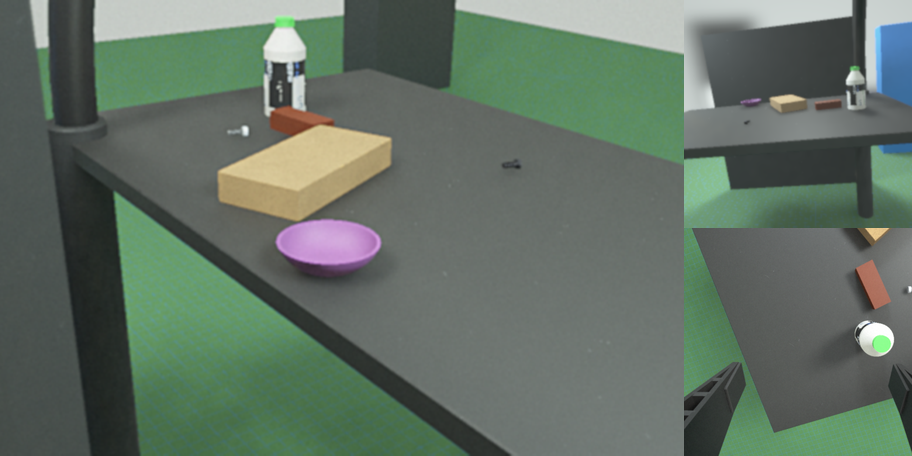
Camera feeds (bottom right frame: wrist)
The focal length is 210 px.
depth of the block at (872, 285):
47cm.
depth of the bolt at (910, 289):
48cm.
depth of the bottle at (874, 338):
37cm.
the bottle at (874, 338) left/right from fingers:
Right by 10cm.
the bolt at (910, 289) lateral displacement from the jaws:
Right by 21cm.
